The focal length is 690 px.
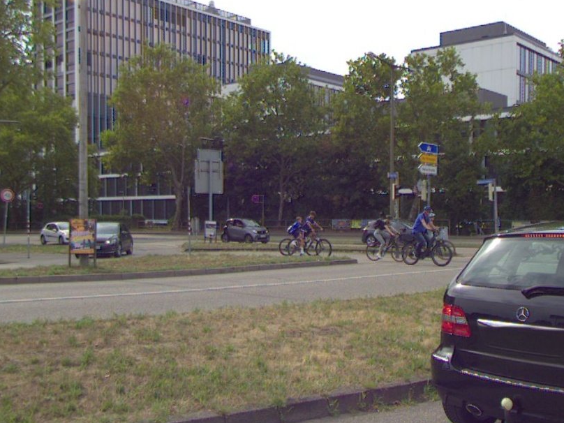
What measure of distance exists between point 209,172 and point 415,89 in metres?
17.3

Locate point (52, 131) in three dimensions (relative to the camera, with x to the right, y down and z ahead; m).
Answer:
(-25.52, -8.53, 76.80)

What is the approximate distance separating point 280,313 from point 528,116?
38.2 metres

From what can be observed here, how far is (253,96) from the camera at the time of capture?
200 feet

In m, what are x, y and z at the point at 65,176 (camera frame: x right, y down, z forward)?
(-25.04, -3.89, 79.55)

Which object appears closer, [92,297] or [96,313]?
[96,313]

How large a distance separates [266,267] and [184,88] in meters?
51.9

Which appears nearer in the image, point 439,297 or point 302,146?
point 439,297

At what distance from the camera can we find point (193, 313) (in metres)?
7.99

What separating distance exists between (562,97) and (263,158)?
2957 centimetres

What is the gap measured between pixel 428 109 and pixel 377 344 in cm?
4494

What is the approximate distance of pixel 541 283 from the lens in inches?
172

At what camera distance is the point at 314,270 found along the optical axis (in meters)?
17.5

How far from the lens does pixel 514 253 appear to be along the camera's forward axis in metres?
5.37

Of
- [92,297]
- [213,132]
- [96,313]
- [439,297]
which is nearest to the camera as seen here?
[439,297]

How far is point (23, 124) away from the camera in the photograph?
75.0m

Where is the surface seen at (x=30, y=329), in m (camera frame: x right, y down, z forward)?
(-2.50, 1.13, 6.80)

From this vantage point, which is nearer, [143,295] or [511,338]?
[511,338]

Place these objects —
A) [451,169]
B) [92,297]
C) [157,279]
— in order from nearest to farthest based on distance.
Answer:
1. [92,297]
2. [157,279]
3. [451,169]

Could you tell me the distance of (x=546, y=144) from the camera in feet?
141

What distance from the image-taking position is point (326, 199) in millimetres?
55586

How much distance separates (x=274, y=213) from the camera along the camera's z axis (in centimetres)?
5925

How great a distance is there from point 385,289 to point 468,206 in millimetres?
41420
